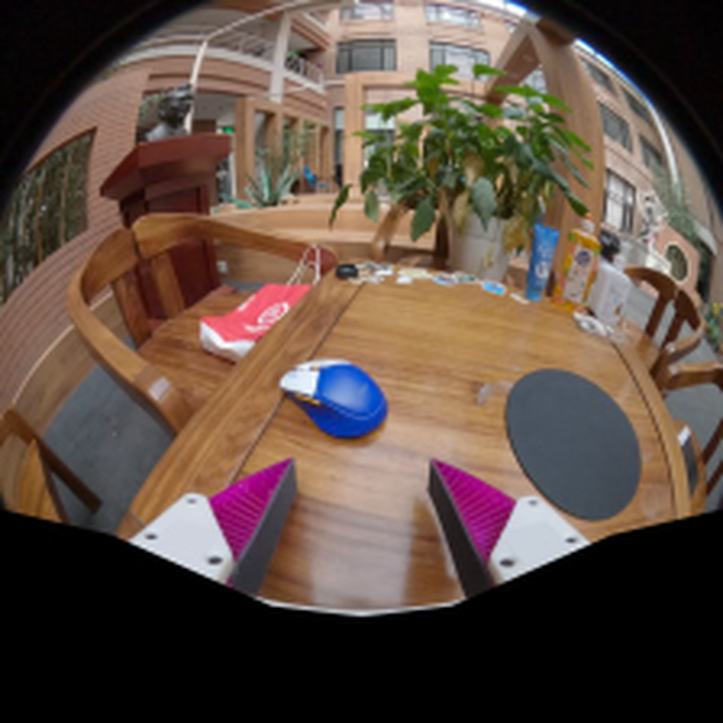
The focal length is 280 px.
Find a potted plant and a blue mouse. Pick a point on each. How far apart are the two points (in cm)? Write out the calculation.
Potted plant: pixel (459, 166), depth ~ 70.7 cm
Blue mouse: pixel (340, 398), depth ~ 23.5 cm
Difference in the image plane ~ 73.7 cm
Depth difference = 70.7 - 23.5 = 47.2 cm
Straight-line distance = sqrt(difference in the image plane**2 + depth difference**2) = sqrt(73.7**2 + 47.2**2) = 87.5 cm
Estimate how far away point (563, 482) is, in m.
0.189
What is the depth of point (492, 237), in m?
0.806
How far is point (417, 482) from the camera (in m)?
0.207
